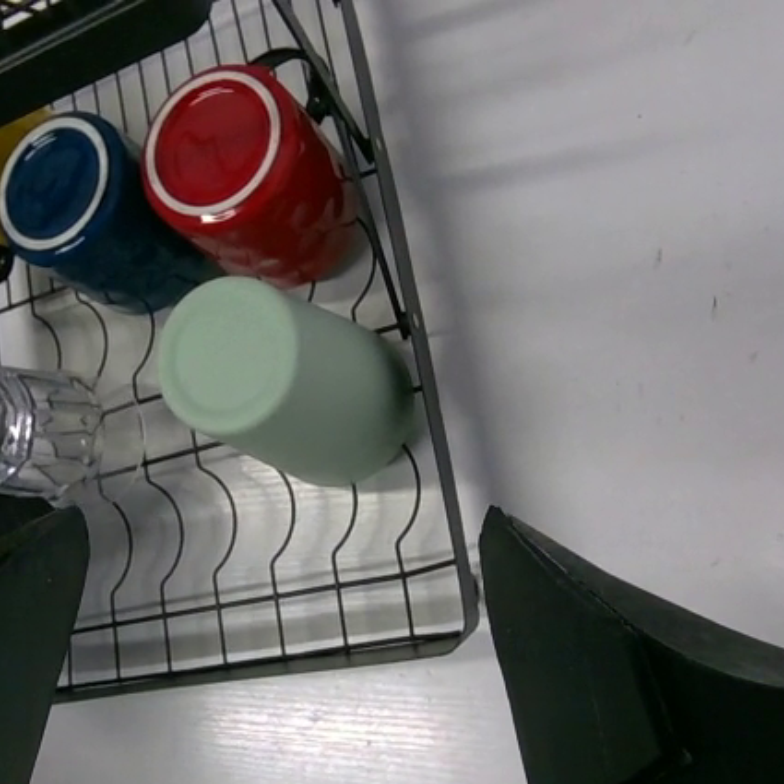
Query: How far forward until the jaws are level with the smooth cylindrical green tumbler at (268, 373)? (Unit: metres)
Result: I'd say 0.104 m.
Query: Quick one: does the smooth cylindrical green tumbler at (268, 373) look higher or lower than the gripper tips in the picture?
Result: In the picture, the smooth cylindrical green tumbler at (268, 373) appears higher than the gripper tips.
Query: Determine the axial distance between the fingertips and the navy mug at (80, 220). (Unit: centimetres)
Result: The navy mug at (80, 220) is 22.7 cm ahead.
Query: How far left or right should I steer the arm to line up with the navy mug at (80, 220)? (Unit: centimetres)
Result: Should be 10.7 cm to the left.
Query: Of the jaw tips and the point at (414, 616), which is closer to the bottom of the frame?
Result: The point at (414, 616) is nearer the bottom of the frame than the jaw tips.
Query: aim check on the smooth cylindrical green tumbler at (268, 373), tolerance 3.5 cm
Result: no
